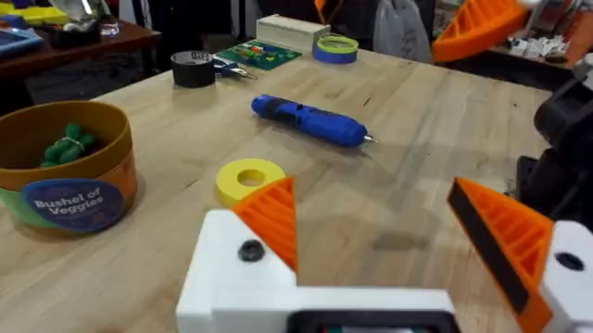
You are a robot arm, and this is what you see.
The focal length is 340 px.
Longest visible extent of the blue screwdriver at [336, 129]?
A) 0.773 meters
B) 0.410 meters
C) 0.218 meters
C
